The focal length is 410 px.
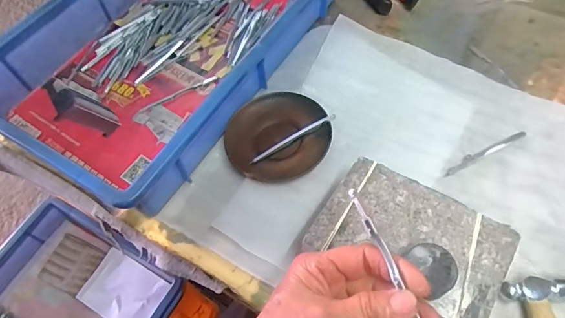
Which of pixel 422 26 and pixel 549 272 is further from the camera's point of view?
pixel 422 26

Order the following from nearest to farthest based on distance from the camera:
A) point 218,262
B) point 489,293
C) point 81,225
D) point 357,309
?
point 357,309 → point 489,293 → point 218,262 → point 81,225

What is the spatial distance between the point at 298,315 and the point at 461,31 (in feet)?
1.490

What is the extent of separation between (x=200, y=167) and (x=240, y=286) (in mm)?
138

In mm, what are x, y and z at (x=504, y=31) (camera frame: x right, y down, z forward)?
(288, -165, 528)

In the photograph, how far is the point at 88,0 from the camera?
0.517 m

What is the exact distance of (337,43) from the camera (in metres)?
0.479

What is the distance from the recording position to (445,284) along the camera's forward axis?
0.295 meters

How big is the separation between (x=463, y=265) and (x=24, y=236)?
65.4 centimetres

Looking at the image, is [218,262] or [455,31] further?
[455,31]

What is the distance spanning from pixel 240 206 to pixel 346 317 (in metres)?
0.204

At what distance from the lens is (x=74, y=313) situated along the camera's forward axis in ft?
2.125

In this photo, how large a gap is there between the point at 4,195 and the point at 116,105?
30.22 inches

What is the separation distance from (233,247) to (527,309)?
0.265m

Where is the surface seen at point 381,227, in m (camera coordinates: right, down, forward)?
(0.082, 0.057, 0.339)

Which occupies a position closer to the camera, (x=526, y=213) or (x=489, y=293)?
(x=489, y=293)

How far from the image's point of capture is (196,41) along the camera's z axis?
1.774ft

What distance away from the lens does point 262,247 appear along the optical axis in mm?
396

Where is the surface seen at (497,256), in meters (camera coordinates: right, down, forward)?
(0.170, 0.077, 0.321)

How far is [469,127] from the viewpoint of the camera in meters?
0.453

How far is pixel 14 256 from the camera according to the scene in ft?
2.134

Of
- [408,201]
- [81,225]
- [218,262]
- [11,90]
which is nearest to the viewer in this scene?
[408,201]

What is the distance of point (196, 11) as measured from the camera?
566mm
